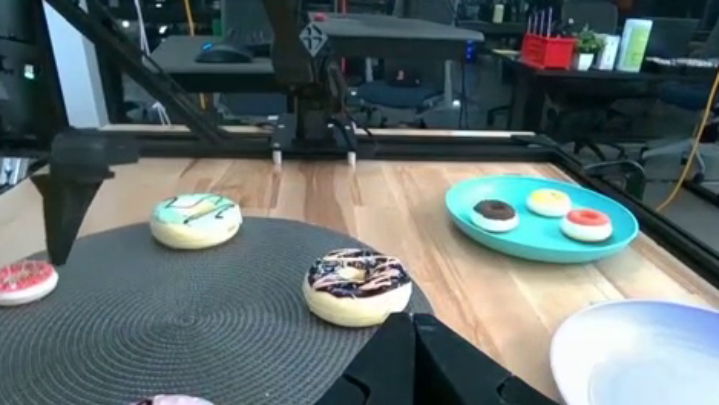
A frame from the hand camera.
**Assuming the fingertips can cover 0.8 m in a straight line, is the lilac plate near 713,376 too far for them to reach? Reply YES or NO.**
NO

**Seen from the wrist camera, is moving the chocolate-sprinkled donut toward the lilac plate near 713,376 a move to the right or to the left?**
right

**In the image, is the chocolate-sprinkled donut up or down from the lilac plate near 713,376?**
up

